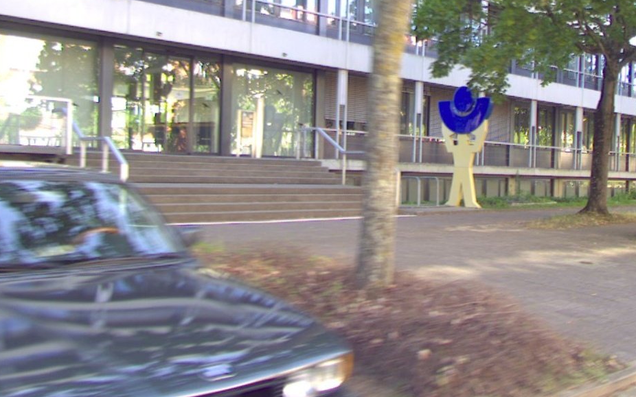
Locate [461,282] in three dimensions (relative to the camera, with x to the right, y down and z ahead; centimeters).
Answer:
(168, 94, 792)

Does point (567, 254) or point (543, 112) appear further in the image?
point (543, 112)

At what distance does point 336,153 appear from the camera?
22.2 m

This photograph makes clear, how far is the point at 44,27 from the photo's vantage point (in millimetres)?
17366

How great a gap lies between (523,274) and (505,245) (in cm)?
284

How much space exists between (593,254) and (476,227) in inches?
142

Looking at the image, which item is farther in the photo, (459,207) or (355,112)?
(355,112)

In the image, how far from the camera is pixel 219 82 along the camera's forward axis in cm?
2066

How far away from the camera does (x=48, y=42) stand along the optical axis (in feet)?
58.5

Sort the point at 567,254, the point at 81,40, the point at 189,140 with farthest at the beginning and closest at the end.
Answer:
1. the point at 189,140
2. the point at 81,40
3. the point at 567,254

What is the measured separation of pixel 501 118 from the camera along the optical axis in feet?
97.2

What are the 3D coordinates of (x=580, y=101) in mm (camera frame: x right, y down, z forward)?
(12287, -4400, 31463)

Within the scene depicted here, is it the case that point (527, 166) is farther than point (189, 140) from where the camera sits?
Yes

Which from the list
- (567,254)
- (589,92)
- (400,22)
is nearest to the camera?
(400,22)

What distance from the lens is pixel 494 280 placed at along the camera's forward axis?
8.14 meters

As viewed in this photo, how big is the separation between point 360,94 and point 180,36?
7.87 meters

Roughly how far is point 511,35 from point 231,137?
11.5 meters

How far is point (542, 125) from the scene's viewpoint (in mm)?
33313

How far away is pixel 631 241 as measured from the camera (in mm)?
12810

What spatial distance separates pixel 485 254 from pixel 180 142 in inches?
586

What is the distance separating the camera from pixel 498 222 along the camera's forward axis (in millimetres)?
15326

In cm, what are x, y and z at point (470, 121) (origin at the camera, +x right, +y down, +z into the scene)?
(455, -222, 2008)

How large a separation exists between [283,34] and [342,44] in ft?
7.76
